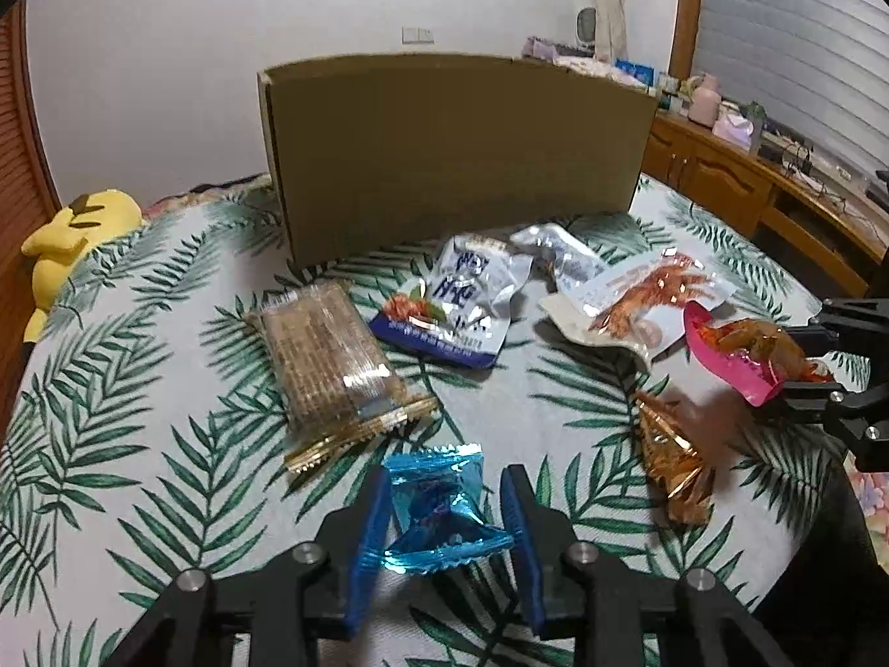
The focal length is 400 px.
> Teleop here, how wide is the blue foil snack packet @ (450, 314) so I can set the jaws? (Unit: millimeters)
About 60 mm across.
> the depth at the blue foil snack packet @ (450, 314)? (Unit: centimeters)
About 19.8 cm from the camera.
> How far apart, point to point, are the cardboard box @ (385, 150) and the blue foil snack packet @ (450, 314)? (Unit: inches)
The distance is about 4.2 in.
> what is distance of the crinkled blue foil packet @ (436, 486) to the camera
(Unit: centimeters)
Depth: 12.1 cm.
